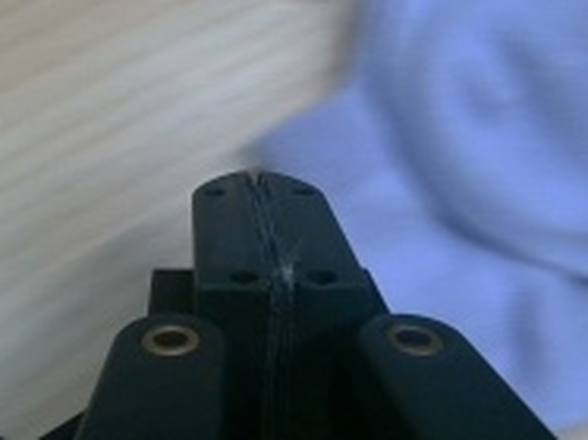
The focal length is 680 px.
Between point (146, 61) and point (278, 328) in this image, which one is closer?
point (278, 328)

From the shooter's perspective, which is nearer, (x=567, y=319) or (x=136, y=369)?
(x=136, y=369)

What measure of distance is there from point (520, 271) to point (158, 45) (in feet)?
0.275

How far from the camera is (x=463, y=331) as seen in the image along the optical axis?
4.91 inches

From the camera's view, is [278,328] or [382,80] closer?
[278,328]

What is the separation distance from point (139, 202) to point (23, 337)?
32mm

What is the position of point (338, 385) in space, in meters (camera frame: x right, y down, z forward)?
(0.004, 0.017, 0.074)

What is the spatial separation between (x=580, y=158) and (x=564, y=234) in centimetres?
2.0

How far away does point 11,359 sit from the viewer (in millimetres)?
106

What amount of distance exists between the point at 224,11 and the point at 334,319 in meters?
0.095

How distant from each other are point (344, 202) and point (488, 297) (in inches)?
1.21

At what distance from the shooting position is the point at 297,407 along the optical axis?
0.075 m

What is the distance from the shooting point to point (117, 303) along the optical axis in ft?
0.378

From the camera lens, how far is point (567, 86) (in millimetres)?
157

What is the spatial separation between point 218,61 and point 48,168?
0.141ft

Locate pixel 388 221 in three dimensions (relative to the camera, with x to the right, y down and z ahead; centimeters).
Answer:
(1.6, 0.0, 12.8)

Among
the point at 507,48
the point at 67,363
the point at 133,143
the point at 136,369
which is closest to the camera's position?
the point at 136,369

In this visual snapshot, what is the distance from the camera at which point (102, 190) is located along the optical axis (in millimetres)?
123

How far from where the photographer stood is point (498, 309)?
0.421ft

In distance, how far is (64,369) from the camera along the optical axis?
0.108 m

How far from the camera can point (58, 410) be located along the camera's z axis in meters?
0.105

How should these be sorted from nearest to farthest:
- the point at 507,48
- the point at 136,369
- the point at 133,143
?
the point at 136,369
the point at 133,143
the point at 507,48

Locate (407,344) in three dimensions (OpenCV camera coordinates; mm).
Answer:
(11, 12, 71)
